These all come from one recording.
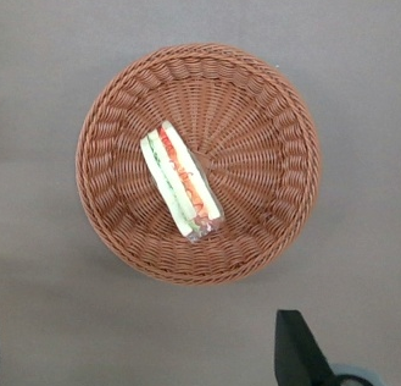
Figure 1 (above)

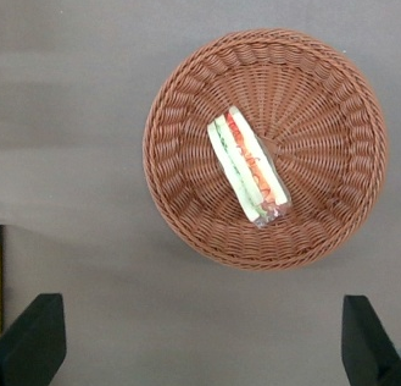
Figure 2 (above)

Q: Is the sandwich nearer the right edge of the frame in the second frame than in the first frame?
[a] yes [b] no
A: [a] yes
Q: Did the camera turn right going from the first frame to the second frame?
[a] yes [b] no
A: [b] no
